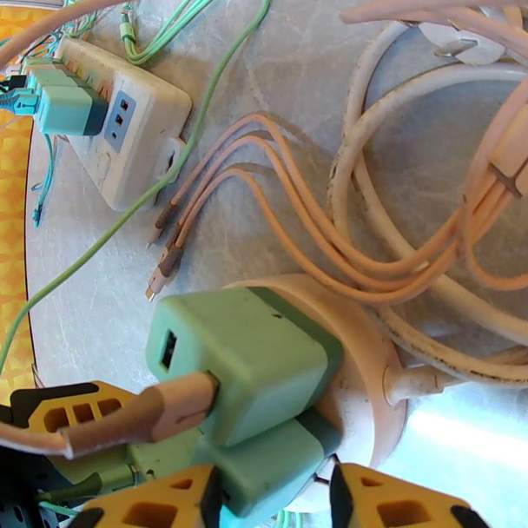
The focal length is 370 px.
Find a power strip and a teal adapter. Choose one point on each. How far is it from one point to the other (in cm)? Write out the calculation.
Power strip: pixel (132, 153), depth: about 18.4 cm
Teal adapter: pixel (272, 359), depth: about 9.2 cm
Offset in the image plane: about 12.1 cm
Depth offset = 18.4 - 9.2 = 9.2 cm
Total distance = sqrt(offset in the image plane^2 + depth offset^2) = sqrt(12.1^2 + 9.2^2) = 15.2 cm
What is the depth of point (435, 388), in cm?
10.9
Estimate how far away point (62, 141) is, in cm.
34.8
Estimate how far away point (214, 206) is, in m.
0.188
